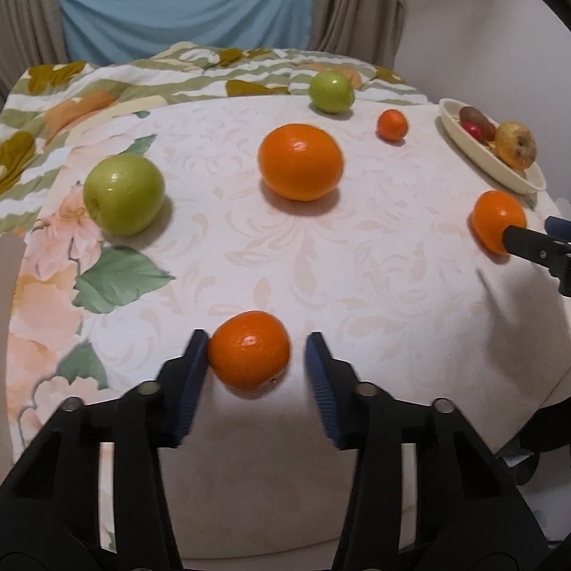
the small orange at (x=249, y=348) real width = 3.5 centimetres
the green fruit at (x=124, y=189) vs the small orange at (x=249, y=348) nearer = the small orange
